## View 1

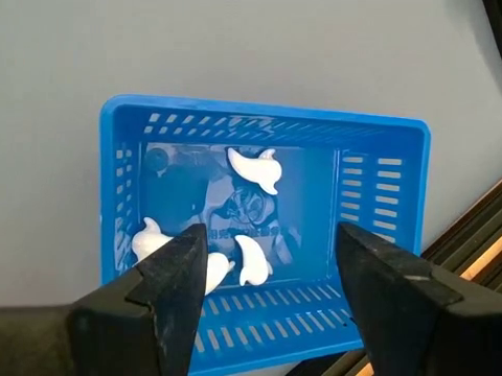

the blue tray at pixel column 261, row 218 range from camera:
204 mm
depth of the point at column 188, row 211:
188 mm
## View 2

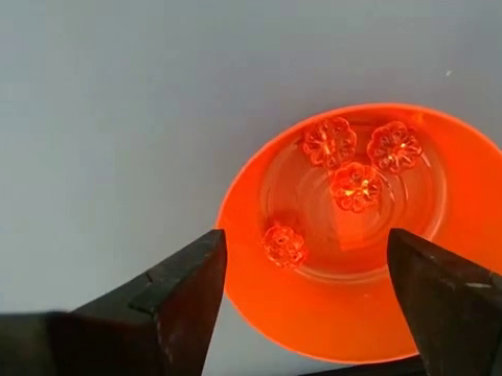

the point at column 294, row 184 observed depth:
165 mm
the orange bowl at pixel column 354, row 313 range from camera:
169 mm
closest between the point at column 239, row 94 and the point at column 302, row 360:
The point at column 239, row 94
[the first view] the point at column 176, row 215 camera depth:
186 mm
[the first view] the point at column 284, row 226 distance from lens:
211 mm
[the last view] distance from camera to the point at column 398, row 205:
164 mm
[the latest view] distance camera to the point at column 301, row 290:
175 mm
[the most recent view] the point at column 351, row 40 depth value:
139 mm
